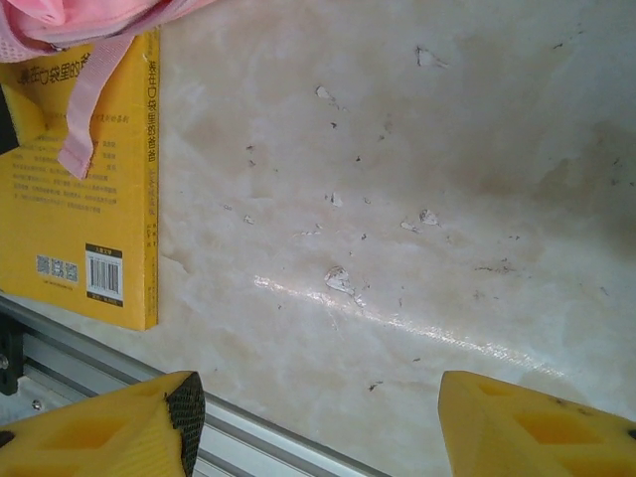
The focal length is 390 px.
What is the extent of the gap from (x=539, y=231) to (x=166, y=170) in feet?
0.686

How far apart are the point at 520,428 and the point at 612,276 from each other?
0.429 ft

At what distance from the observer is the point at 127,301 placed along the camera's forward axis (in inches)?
10.18

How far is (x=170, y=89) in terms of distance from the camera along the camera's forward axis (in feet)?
0.767

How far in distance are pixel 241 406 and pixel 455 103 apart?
0.214 meters

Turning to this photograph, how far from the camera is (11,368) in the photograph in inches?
13.23

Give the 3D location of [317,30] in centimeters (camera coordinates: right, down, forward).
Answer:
(0.0, -10.6, 19.3)

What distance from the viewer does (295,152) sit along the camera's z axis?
208 mm

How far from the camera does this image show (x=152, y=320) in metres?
0.263

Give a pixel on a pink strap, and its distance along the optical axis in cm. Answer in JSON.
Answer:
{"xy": [82, 107], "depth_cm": 23.8}

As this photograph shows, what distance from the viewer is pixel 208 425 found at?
0.865 ft

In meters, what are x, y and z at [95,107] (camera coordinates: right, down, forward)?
(-0.138, -0.084, 0.240)

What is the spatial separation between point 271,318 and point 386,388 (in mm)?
75

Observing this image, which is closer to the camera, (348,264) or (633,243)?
(633,243)

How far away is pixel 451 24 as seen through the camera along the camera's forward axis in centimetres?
17.0

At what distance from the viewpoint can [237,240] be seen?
0.232m

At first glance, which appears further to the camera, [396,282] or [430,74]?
[396,282]
